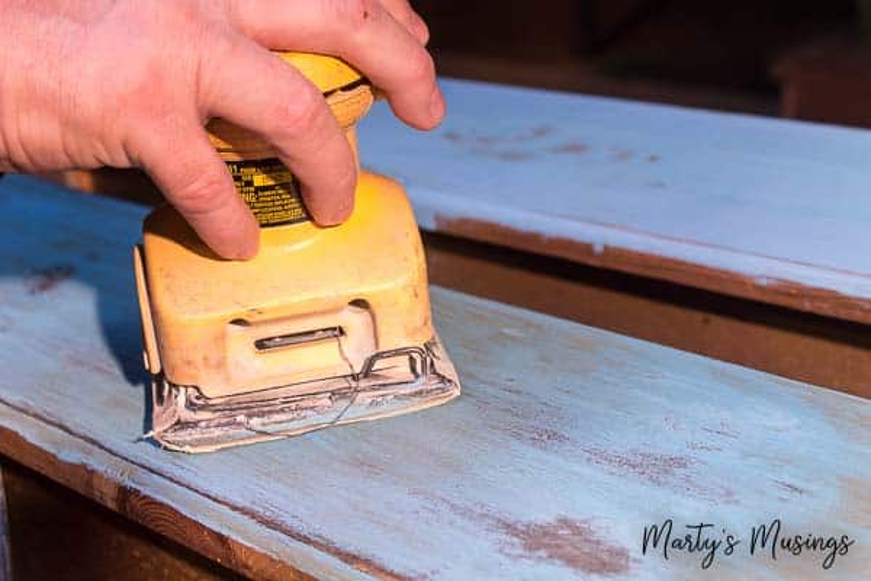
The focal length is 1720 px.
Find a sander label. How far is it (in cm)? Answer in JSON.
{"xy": [269, 191], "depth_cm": 61.1}
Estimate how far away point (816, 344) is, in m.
0.746
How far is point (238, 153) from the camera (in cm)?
59.2
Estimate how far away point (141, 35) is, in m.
0.553
